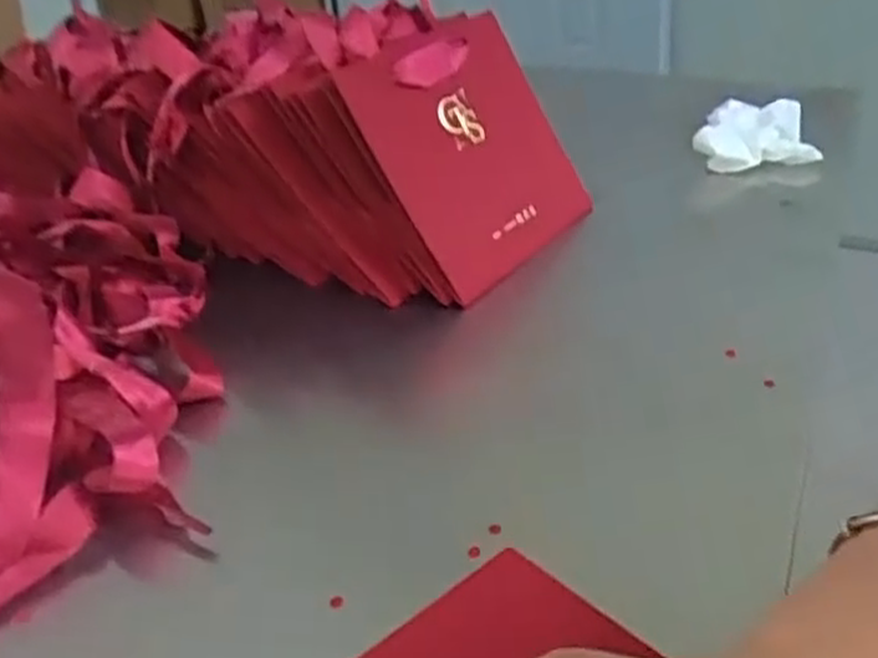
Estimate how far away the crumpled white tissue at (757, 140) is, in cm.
64.1
